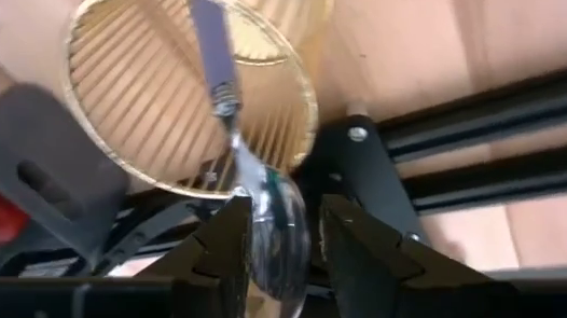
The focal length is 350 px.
> Aligning with the metal spoon @ column 222, row 88. Lateral correction? Vertical correction in cm? Answer in JSON. Count left and up as positive.
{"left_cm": 2, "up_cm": 3}
> What depth would a depth sensor at the camera report for the metal spoon @ column 222, row 88 in cm? Answer in JSON.
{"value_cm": 12}
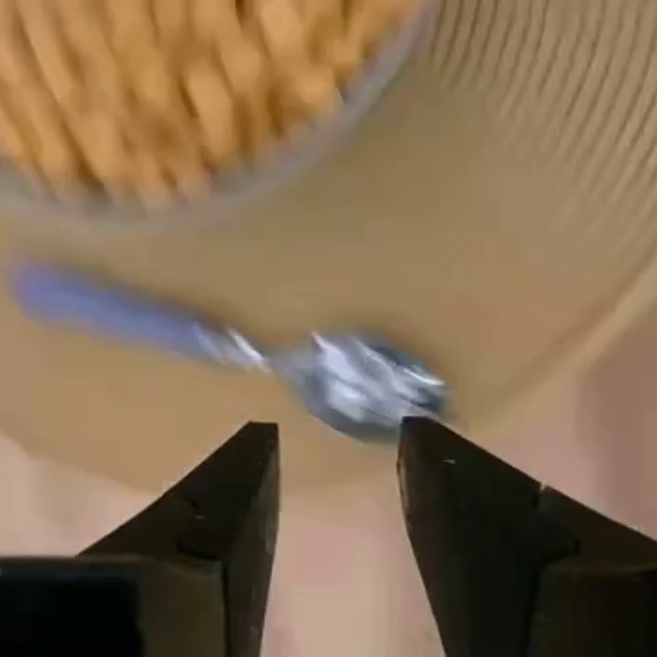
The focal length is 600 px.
> What depth would a depth sensor at the camera report for the metal spoon @ column 250, row 351 in cm? Answer in JSON.
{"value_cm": 21}
